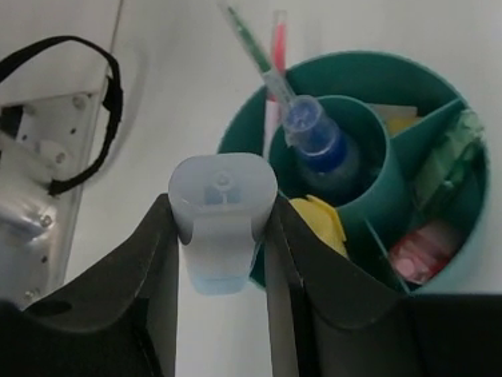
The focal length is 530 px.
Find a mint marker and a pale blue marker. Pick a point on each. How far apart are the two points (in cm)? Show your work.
Mint marker: pixel (451, 157), depth ~ 26.7 cm
Pale blue marker: pixel (219, 261), depth ~ 13.8 cm
Offset in the image plane ~ 11.7 cm
Depth offset = 26.7 - 13.8 = 12.9 cm
Straight-line distance = sqrt(offset in the image plane**2 + depth offset**2) = sqrt(11.7**2 + 12.9**2) = 17.4 cm
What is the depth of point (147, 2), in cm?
54.8
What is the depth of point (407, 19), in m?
0.418
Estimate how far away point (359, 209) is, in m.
0.250
